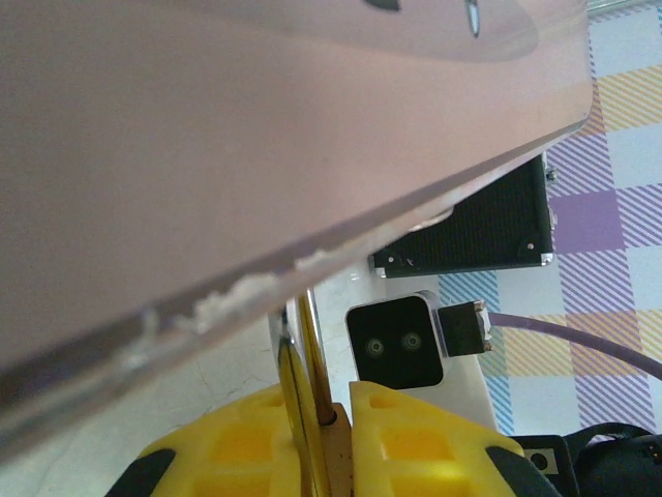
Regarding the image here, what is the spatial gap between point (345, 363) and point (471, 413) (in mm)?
238

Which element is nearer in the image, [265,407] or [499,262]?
[265,407]

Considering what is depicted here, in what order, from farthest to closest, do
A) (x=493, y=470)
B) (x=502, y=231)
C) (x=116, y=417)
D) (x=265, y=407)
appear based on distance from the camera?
(x=502, y=231) → (x=116, y=417) → (x=265, y=407) → (x=493, y=470)

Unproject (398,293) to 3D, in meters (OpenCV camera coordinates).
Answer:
(0.123, 0.073, 0.681)

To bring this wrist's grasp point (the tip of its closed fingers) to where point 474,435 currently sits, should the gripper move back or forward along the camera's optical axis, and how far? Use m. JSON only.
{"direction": "back", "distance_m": 0.027}

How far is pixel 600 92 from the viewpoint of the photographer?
2.006 feet

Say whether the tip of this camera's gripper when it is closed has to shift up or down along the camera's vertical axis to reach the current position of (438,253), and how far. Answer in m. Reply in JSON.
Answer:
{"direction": "up", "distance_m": 0.031}

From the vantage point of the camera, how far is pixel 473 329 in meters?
0.180

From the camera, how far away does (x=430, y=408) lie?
0.075 metres

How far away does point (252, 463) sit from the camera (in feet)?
0.198

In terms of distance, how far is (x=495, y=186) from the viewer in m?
0.464

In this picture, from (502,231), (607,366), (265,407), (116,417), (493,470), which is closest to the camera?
(493,470)

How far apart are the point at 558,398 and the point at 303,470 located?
645 millimetres

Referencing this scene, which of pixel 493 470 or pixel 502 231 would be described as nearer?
pixel 493 470

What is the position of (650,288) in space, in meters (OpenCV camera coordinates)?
(0.455, 0.054, 0.562)

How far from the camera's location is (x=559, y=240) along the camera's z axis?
607 mm

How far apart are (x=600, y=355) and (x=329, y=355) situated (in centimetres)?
44.8

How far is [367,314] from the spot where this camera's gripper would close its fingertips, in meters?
0.103

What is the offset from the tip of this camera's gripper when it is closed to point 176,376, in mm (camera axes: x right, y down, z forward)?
(-65, 19, 81)

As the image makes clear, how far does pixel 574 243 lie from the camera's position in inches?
23.60

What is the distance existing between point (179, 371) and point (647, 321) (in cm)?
64.1

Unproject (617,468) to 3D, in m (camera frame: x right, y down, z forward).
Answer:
(0.142, 0.106, 0.196)

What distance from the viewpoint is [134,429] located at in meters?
0.150

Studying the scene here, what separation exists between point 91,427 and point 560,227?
0.649 m

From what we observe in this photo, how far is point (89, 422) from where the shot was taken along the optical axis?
5.23 inches

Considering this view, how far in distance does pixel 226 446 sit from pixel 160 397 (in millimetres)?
108

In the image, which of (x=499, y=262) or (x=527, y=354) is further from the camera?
(x=527, y=354)
